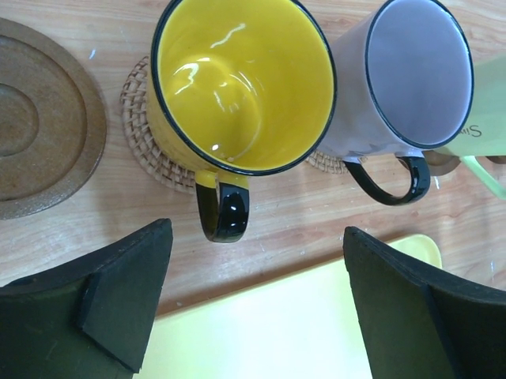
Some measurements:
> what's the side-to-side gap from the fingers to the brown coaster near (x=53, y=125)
left by 11.9 cm
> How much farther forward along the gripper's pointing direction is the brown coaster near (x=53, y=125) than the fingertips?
5.9 cm
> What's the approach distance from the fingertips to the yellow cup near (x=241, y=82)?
11.5 cm
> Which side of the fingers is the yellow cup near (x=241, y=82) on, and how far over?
left by 1.3 cm
